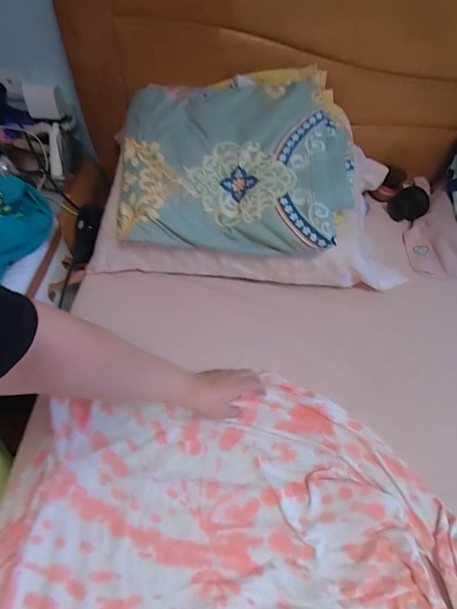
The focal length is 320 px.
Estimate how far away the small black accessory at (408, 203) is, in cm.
89.5
